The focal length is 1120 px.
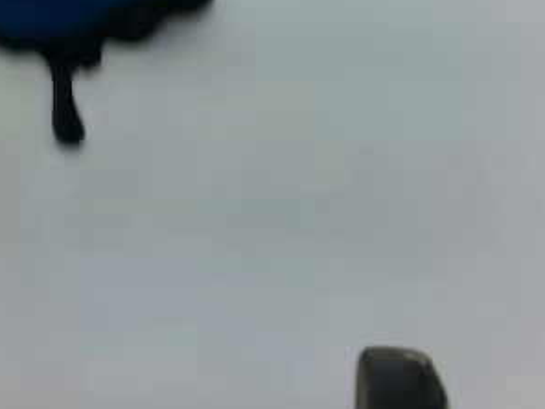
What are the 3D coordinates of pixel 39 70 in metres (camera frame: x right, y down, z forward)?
(-0.111, -0.064, 0.525)

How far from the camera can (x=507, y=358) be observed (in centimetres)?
50.2

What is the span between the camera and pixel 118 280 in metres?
0.49

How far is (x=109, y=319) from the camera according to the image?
0.49 metres

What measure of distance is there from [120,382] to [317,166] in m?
0.13

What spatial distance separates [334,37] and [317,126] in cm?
4.9

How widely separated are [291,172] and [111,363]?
0.396 ft

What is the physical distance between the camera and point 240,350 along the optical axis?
49.0cm

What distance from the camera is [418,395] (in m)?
0.12

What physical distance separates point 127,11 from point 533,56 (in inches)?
7.86

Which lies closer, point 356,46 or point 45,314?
point 45,314

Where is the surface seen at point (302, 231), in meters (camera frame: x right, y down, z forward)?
(0.014, 0.012, 0.513)

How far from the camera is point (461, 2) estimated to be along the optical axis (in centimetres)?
56.5

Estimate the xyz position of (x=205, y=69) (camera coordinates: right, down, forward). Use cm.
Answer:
(-3.2, -6.5, 53.6)

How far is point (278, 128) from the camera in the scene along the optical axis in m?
0.53

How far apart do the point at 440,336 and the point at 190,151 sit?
13.8 centimetres

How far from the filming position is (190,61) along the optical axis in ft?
1.76

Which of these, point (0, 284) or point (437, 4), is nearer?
point (0, 284)

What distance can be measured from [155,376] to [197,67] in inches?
5.91

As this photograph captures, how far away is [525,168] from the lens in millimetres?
536
